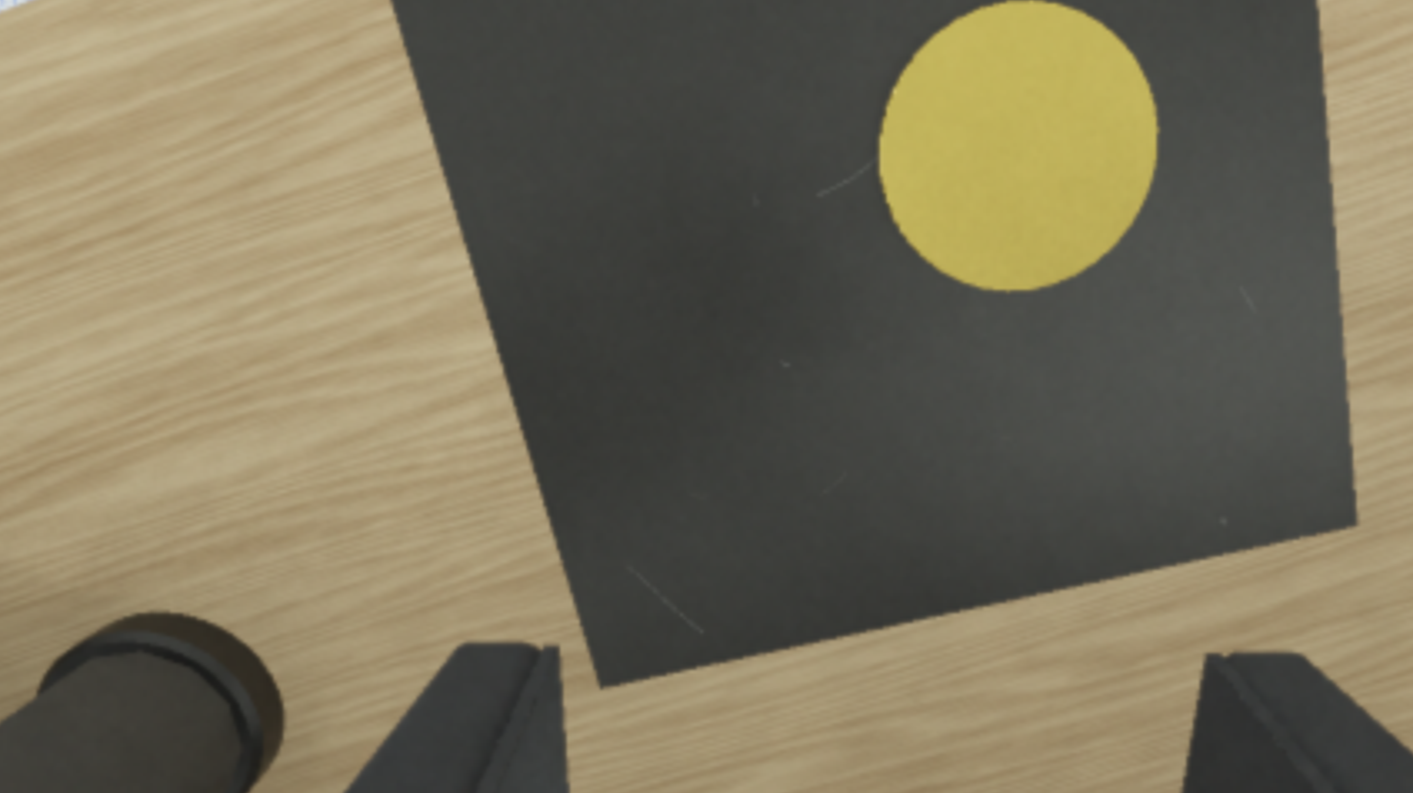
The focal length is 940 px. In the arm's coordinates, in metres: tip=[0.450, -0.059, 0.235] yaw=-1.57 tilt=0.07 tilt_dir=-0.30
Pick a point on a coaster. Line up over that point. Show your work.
Coaster: pixel (1018, 144)
Where the gripper would land: (791, 327)
Offset right in the image ≈ 0.081 m
Offset up in the image ≈ 0.068 m
Image right, in the arm's axes = (cos(yaw), sin(yaw)) = (cos(-1.57), sin(-1.57)) = (0.001, -1.000)
Image up, in the arm's axes = (-sin(yaw), cos(yaw)) = (1.000, 0.001)
Move = offset right × image right + offset up × image up = 0.081 × (0.001, -1.000) + 0.068 × (1.000, 0.001) = (0.068, -0.081) m
Goal = tip + move = (0.450, -0.059) + (0.068, -0.081) = (0.518, -0.140) m
Length of the move = √(0.068² + (-0.081)²) = 0.106 m
Lined up to begin with (within 0.02 m)? 0.106 ≥ 0.02, so no
